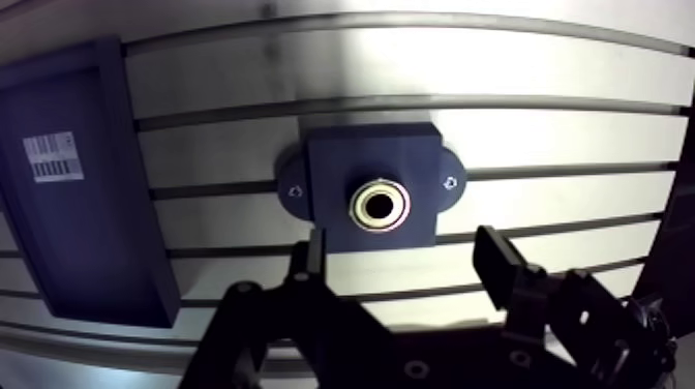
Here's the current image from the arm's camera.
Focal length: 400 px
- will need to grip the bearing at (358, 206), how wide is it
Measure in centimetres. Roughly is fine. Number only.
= 3
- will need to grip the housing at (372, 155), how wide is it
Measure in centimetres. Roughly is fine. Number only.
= 8
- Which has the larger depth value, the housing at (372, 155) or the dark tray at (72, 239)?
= dark tray
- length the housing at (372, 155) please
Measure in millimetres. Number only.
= 119
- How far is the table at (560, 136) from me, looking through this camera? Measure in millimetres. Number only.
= 238
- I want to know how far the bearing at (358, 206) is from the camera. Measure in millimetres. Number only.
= 223
